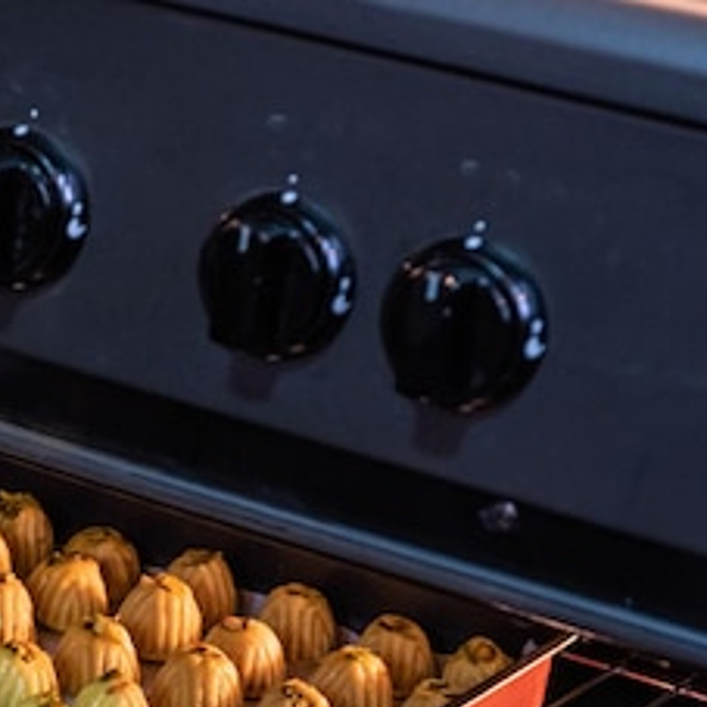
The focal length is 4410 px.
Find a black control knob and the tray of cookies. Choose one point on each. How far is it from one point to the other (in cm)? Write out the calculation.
Black control knob: pixel (462, 325), depth ~ 137.4 cm
Tray of cookies: pixel (51, 658), depth ~ 177.4 cm
Difference in the image plane ~ 15.7 cm
Depth difference = 177.4 - 137.4 = 40.0 cm
Total distance = sqrt(difference in the image plane**2 + depth difference**2) = sqrt(15.7**2 + 40.0**2) = 43.0 cm
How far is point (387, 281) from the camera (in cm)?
140.1
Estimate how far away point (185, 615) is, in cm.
178.8
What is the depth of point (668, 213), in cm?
134.3
